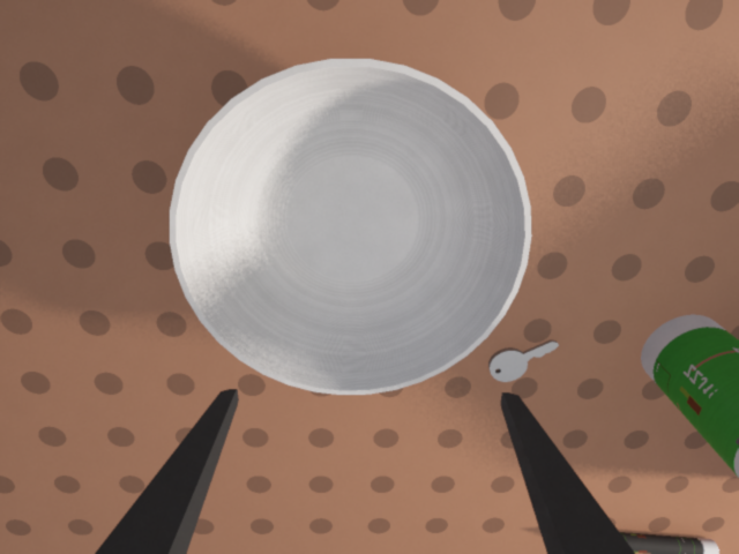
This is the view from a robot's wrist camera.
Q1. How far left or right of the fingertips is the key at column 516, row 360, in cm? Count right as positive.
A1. 10

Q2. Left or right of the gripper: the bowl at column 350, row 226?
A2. left

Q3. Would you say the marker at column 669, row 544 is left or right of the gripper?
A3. right

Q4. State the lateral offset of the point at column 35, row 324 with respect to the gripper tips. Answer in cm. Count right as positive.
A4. -21

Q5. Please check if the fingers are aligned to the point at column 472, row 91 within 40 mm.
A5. no

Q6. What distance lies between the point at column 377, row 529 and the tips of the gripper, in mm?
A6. 311

